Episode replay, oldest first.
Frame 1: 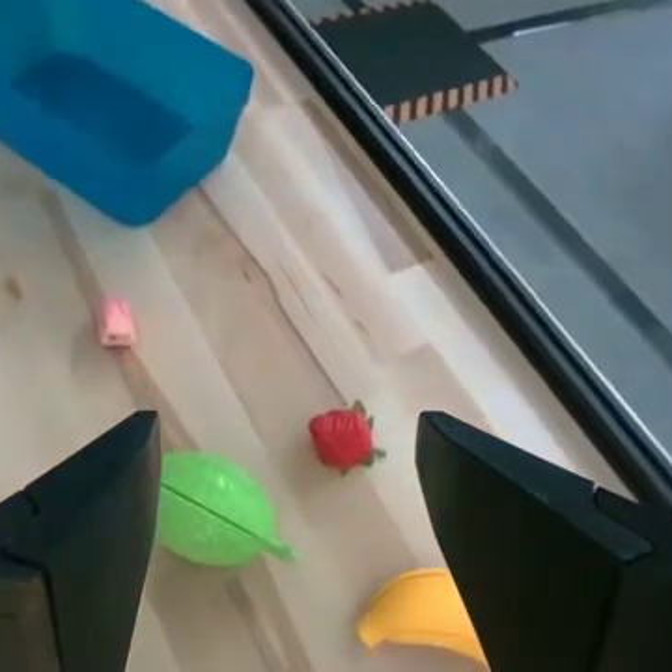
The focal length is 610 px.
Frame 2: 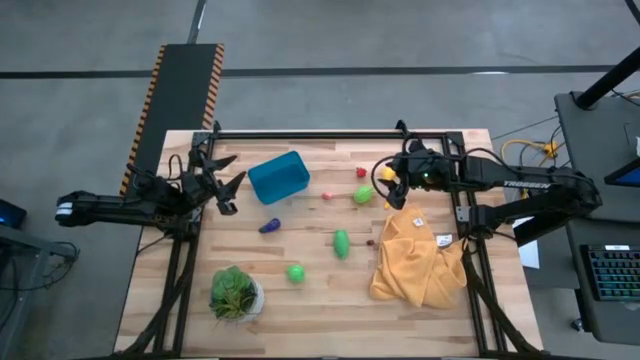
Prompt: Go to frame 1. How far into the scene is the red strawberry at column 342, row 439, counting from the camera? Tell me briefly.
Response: Looks like 31.9 cm.

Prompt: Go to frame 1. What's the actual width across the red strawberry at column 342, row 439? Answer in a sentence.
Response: It measures about 3.3 cm.

